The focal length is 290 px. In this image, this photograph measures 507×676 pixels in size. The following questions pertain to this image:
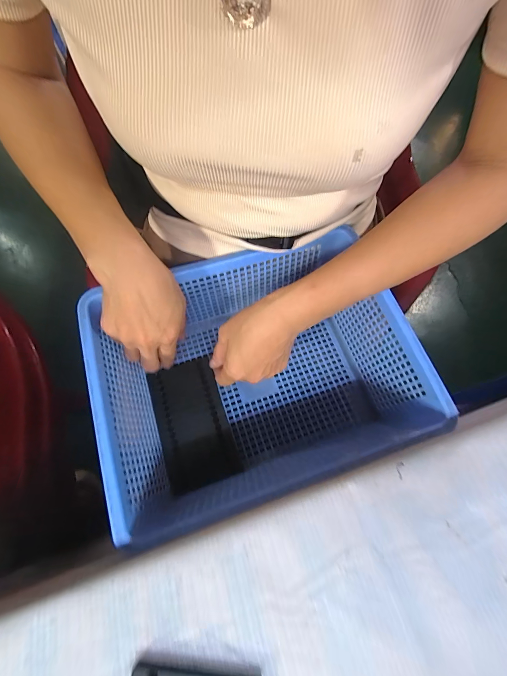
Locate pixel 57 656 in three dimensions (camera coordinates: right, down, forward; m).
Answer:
(-0.118, 0.192, 0.177)

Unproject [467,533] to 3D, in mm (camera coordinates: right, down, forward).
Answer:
(149, 136, 204)

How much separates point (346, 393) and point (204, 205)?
265mm

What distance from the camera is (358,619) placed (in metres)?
0.19

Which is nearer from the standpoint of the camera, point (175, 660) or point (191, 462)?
point (175, 660)

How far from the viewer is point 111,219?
246mm

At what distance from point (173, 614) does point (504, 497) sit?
9.63 inches

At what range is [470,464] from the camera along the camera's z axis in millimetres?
222

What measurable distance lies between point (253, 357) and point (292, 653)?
204 millimetres

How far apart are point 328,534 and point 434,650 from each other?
0.276ft

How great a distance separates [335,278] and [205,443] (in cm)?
22.6

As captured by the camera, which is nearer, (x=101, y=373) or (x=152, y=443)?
(x=101, y=373)

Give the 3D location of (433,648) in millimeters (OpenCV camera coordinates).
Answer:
(111, 191, 180)

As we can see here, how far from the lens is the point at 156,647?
0.18 meters

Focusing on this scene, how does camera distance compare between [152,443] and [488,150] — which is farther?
[152,443]

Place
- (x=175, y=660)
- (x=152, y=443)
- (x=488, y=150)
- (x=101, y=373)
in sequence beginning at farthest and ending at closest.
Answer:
(x=152, y=443) > (x=101, y=373) > (x=488, y=150) > (x=175, y=660)

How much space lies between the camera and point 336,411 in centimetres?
35.4

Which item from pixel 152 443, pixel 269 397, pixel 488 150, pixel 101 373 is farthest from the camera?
pixel 269 397

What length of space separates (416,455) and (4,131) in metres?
0.43

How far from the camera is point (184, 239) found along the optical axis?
0.32 metres

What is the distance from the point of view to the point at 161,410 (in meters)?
0.35

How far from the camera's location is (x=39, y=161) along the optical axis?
0.24 meters

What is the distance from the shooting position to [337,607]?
0.19 m
